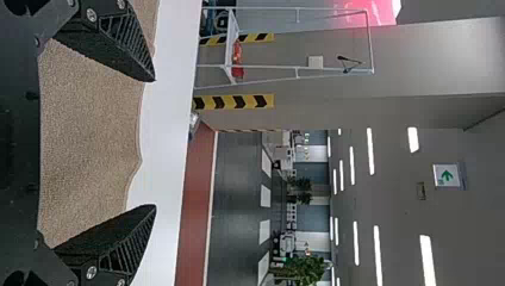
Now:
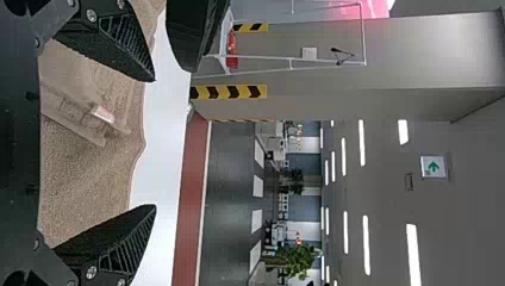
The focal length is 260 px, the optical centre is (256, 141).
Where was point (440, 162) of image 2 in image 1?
[453, 171]
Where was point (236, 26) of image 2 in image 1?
[241, 37]
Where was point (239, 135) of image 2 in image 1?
[246, 144]
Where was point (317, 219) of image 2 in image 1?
[326, 230]
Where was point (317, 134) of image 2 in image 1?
[324, 142]
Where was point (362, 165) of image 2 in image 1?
[371, 173]
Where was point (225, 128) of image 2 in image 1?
[231, 137]
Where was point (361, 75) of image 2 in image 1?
[369, 83]
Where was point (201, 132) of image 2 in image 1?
[208, 142]
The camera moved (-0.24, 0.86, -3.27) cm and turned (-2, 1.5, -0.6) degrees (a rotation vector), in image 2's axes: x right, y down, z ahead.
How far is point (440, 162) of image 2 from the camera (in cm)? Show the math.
Match in image 1: (453, 171)
Lens distortion: small
Corrected for the turn = (453, 171) rotated by (2, -1.5, 0.6) degrees = (442, 163)
Parallax in x = 442 - 440 = 2 px, too small to triangulate
Depth by eye ≈ 273.2 cm
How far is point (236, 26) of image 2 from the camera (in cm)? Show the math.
Match in image 1: (241, 37)
Lens distortion: small
Corrected for the turn = (241, 37) rotated by (2, -1.5, 0.6) degrees = (235, 26)
Parallax in x = 235 - 236 = -1 px, too small to triangulate
Depth by eye ≈ 241.9 cm
